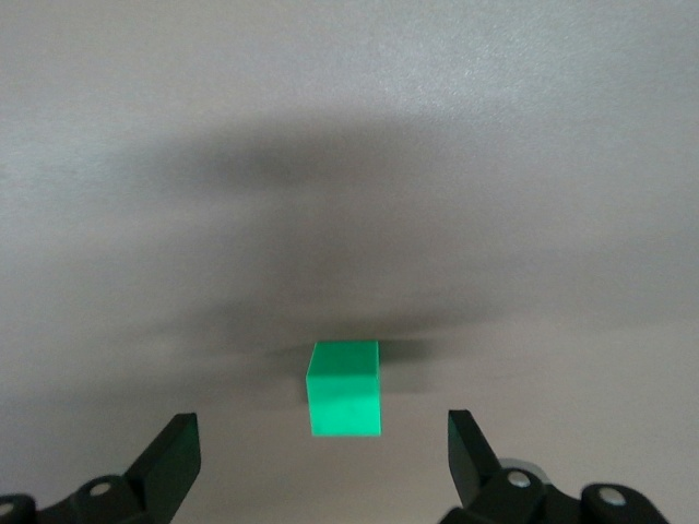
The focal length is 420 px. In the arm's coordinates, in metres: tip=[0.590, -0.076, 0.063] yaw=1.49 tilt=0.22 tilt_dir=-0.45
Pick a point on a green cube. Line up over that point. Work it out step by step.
Green cube: at (344, 390)
Where the gripper would land: (342, 327)
Gap right in the image ≈ 0.004 m
Gap up in the image ≈ -0.018 m
Image right, in the arm's axes = (cos(yaw), sin(yaw)) = (cos(1.49), sin(1.49)) = (0.081, 0.997)
Image up, in the arm's axes = (-sin(yaw), cos(yaw)) = (-0.997, 0.081)
Move = gap right * image right + gap up * image up = 0.004 * (0.081, 0.997) + (-0.018) * (-0.997, 0.081) = (0.018, 0.003) m
Target = tip + move = (0.590, -0.076) + (0.018, 0.003) = (0.608, -0.073) m
Distance to move = sqrt(0.018^2 + 0.003^2) = 0.018 m
Lined up already (within 0.02 m)? 0.018 < 0.02, so yes
